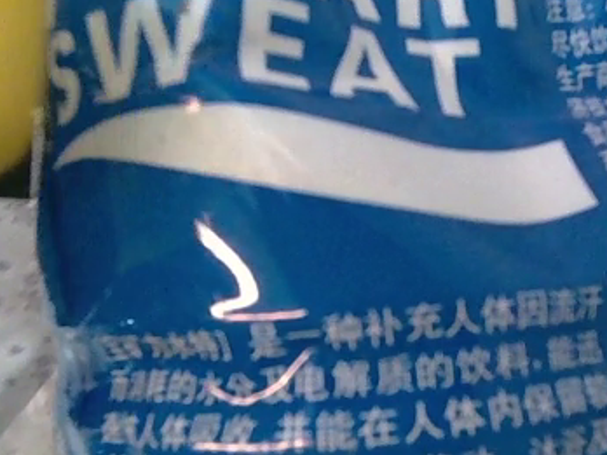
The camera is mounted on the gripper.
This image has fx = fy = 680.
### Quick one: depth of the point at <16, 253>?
Roughly 69.3 centimeters.

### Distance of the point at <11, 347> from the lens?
Somewhere near 70.7 centimeters.

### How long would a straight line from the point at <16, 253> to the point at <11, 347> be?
That's roughly 9.5 centimeters.

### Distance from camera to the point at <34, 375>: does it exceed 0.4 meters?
Yes.

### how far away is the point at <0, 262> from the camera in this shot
It's about 68.6 centimeters away.

